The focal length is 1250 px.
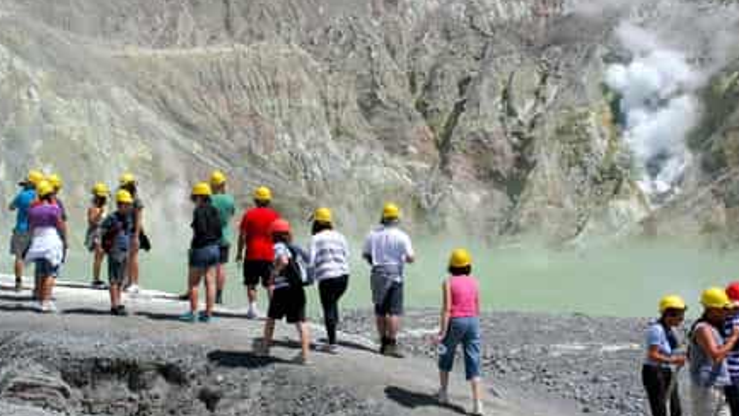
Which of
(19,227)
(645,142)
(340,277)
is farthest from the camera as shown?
(645,142)

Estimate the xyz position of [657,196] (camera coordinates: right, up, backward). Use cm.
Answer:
(1348, 52, -5778)

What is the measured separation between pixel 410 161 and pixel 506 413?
49714mm

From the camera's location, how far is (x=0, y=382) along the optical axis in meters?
13.0

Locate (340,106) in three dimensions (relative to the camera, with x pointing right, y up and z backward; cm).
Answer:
(-144, 505, -6233)

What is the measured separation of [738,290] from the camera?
1224 centimetres

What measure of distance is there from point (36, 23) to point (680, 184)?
3020cm

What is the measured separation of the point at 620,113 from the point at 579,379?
46.1m

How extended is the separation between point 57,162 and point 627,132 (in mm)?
27600

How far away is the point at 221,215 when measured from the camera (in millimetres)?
15098

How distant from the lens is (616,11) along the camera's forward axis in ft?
222

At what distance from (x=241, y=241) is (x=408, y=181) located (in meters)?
46.5

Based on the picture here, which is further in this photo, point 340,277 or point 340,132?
point 340,132

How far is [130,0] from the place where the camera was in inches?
2528

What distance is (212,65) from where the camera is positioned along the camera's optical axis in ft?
197

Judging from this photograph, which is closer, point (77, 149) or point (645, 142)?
point (77, 149)

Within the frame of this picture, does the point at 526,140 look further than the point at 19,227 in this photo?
Yes

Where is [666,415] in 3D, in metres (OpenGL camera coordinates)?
(2.78, -1.94, -11.55)

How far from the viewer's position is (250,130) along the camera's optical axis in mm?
58920

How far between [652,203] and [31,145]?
27722 millimetres

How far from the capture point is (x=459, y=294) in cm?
1167

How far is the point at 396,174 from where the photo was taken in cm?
6090

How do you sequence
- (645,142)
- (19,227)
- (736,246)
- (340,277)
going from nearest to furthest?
1. (340,277)
2. (19,227)
3. (736,246)
4. (645,142)
